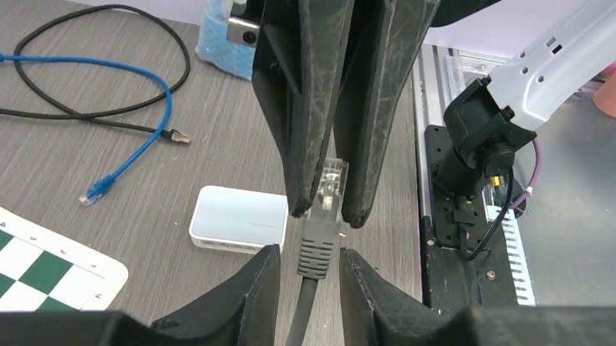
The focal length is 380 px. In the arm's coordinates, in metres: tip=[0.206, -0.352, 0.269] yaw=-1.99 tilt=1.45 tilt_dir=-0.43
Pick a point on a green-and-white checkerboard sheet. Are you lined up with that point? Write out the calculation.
Green-and-white checkerboard sheet: at (20, 270)
Where the gripper would land if lowered straight down: (306, 254)
Error right in the picture ≈ -0.275 m
Error up in the picture ≈ 0.088 m, ignoring height (the point only appears below the landing spot because of the viewpoint)
Picture right, in the arm's axes = (cos(yaw), sin(yaw)) = (cos(-1.99), sin(-1.99)) = (-0.407, -0.913)
Picture up, in the arm's axes = (-sin(yaw), cos(yaw)) = (0.913, -0.407)
Move = error right * picture right + error up * picture up = -0.275 * (-0.407, -0.913) + 0.088 * (0.913, -0.407) = (0.192, 0.215) m
Goal = tip + move = (0.206, -0.352) + (0.192, 0.215) = (0.398, -0.137) m
Length of the move = sqrt(0.192^2 + 0.215^2) = 0.288 m
Lined up (within 0.02 m)? 0.288 >= 0.02, so no
